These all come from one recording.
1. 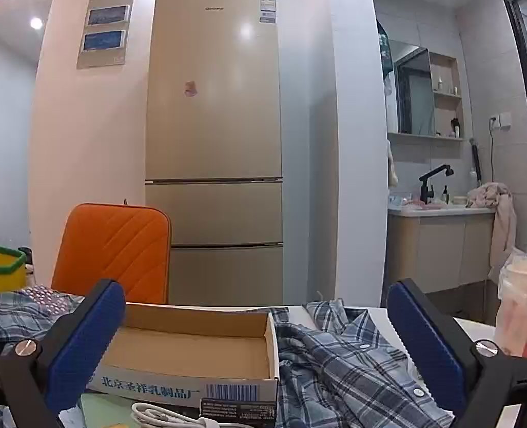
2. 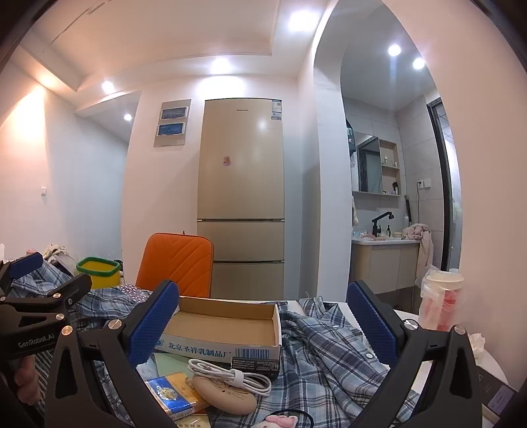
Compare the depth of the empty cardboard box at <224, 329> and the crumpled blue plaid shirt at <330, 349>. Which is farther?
the empty cardboard box
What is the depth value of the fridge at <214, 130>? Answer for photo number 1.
Estimated at 1.15 meters.
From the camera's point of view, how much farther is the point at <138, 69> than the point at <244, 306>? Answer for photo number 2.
0.92 meters farther.
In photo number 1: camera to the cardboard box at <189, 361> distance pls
It's 0.37 meters away.
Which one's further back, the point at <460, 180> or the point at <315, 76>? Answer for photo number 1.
It would be the point at <460, 180>.
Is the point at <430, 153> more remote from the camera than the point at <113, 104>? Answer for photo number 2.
No.
